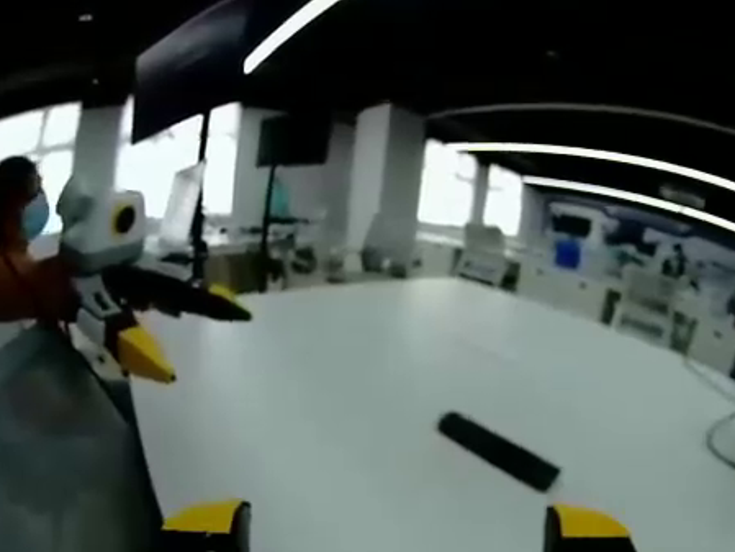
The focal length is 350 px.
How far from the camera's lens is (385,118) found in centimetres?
391.1

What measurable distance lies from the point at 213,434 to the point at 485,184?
4.951 metres

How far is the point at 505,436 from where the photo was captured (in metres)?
0.350

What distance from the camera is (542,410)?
16.17 inches

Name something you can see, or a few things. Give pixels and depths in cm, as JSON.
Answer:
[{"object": "remote", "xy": [498, 451], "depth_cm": 31.1}, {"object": "white table", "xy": [359, 410], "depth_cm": 39.1}]

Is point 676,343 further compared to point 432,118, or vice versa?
point 432,118

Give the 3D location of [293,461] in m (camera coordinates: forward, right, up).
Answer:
(0.291, -0.073, -0.173)

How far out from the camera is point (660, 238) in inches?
108.04

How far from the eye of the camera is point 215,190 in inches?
135.75

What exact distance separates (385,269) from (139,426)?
219.0 centimetres

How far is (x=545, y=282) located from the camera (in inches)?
110.13

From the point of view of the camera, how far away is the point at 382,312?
0.807 m

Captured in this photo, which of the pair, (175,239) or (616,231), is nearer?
(175,239)

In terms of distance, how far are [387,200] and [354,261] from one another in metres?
1.510

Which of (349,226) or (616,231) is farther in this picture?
(349,226)

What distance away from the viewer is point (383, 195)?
4.015 m

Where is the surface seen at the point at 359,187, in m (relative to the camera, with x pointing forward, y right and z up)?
(4.191, -0.110, 1.098)

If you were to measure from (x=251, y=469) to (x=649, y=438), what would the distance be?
51.8 cm
